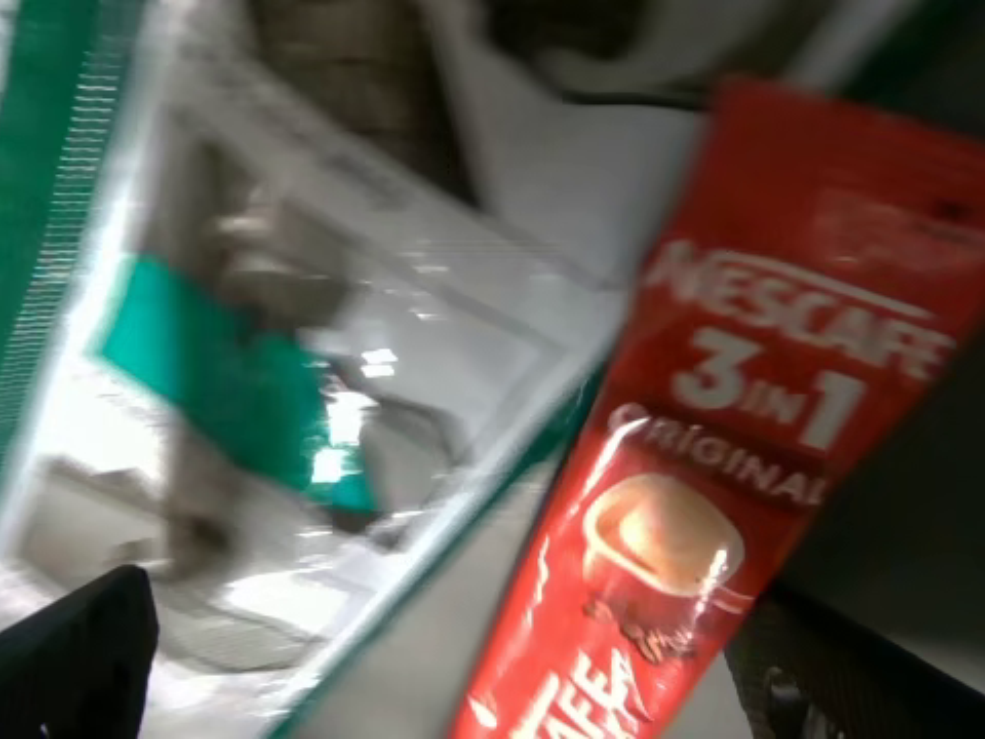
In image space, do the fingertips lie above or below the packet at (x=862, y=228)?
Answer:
below
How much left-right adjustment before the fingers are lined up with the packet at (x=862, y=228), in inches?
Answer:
1.7 in right
